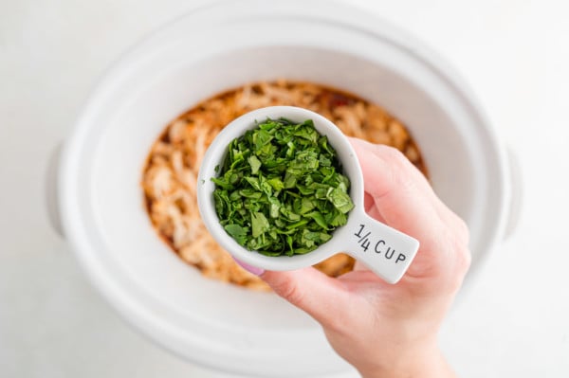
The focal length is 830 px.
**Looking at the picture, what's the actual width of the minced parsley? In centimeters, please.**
Approximately 5.5 cm.

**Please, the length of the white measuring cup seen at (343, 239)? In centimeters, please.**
Approximately 9.2 cm.

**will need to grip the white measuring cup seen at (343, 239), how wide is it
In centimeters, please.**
Approximately 6.0 cm.

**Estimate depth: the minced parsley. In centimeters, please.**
Approximately 33.6 cm.

